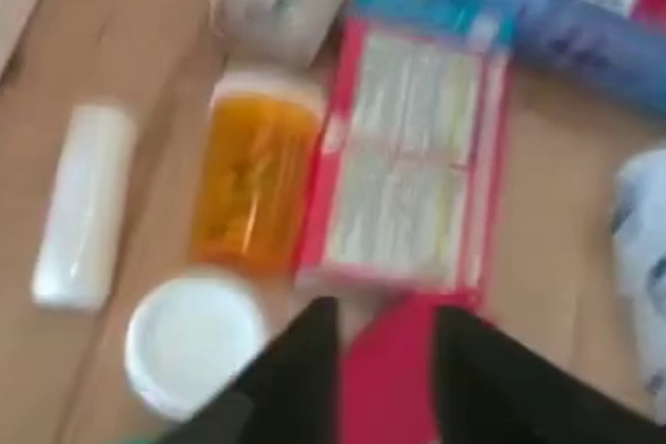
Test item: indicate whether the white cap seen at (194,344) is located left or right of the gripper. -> left
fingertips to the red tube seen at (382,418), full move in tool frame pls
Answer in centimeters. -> right by 0.9; down by 9.2; forward by 9.6
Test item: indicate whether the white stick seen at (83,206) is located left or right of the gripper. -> left
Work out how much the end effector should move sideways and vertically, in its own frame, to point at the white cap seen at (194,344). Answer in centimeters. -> left by 5.1; down by 5.3
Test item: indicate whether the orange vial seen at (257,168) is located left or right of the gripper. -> left
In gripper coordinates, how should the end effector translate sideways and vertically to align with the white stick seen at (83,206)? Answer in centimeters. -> left by 10.5; down by 2.9
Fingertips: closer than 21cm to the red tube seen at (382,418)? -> yes
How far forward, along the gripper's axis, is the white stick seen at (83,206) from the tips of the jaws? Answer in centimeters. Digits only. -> 14.1
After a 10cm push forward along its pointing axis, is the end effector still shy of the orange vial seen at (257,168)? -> yes
